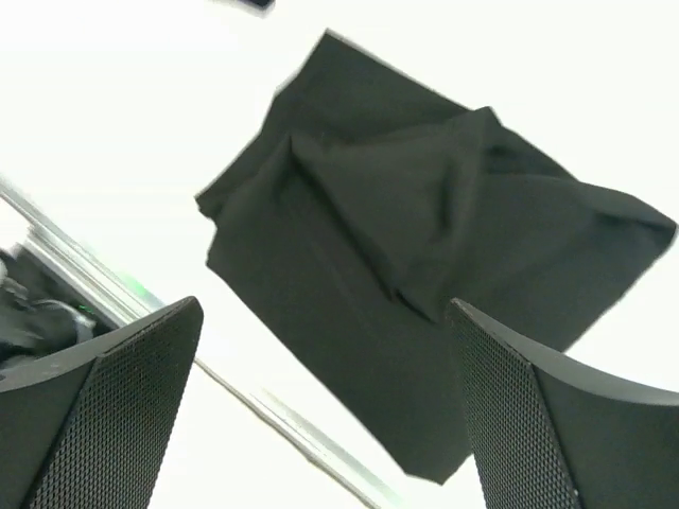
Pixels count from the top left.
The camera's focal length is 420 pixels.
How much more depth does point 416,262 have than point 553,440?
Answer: approximately 27.6 cm
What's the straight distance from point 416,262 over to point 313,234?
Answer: approximately 9.4 cm
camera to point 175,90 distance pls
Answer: approximately 39.4 cm
